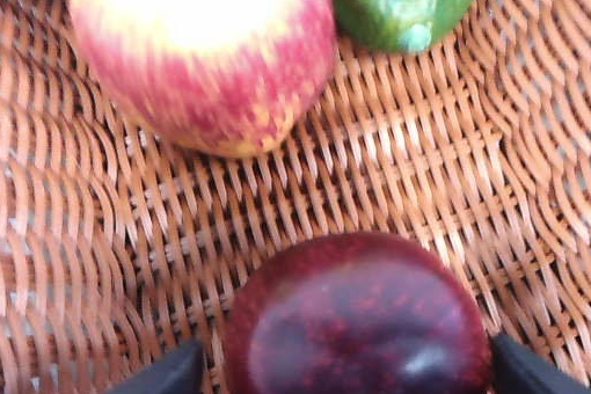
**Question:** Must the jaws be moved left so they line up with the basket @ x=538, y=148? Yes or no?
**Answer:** No.

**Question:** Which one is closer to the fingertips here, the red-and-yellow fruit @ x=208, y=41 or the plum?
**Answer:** plum

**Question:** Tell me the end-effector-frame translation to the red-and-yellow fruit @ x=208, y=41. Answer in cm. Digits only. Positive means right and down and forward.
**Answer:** -3.4, -6.8, 2.6

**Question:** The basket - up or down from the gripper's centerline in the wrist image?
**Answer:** up

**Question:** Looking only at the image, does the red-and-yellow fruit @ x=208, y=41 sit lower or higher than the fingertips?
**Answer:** Higher.

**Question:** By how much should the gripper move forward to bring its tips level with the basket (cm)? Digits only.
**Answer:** 6.2

